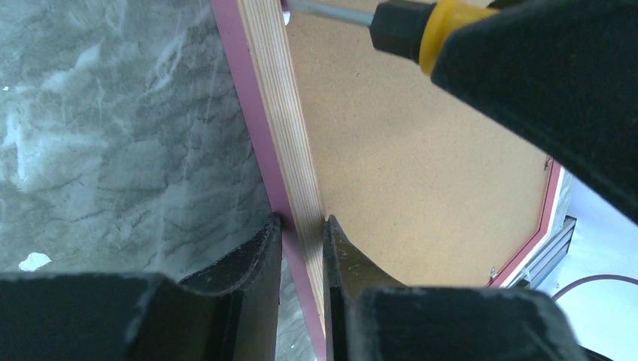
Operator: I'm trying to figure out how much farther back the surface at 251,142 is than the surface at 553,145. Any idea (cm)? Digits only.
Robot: 7.3
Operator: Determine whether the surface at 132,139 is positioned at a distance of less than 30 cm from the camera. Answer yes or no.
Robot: Yes.
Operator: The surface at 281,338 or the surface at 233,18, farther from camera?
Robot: surface at 281,338
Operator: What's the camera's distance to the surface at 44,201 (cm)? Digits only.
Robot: 9.8
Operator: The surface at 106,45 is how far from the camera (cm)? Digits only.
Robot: 9.6
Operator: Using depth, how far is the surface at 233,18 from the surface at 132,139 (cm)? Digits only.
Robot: 5.2
